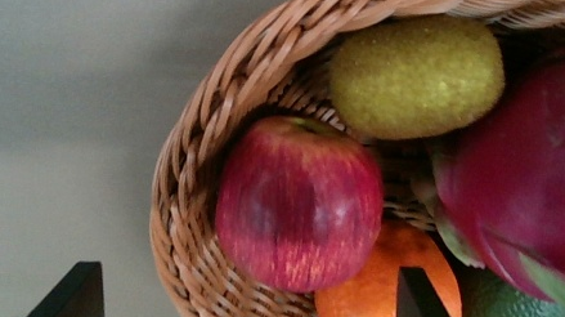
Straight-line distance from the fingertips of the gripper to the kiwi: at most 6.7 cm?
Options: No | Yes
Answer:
No
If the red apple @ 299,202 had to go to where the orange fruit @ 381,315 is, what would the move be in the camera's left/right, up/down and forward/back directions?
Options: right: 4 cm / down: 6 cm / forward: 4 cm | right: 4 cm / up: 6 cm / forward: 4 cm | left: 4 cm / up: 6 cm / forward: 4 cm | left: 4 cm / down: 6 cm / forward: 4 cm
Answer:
right: 4 cm / down: 6 cm / forward: 4 cm
